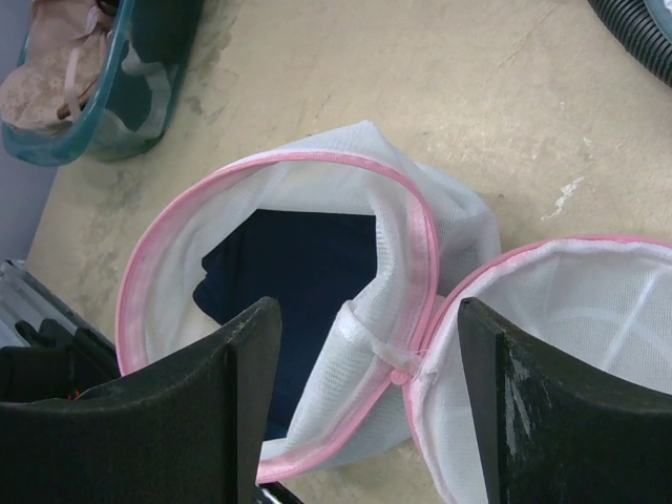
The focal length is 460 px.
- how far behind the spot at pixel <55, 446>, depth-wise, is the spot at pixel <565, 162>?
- 18.7 centimetres
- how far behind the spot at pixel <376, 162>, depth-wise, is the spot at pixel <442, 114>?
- 10.7 centimetres
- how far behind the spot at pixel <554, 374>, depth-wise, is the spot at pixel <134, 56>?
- 37.5 centimetres
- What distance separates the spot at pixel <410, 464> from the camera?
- 25.7 centimetres
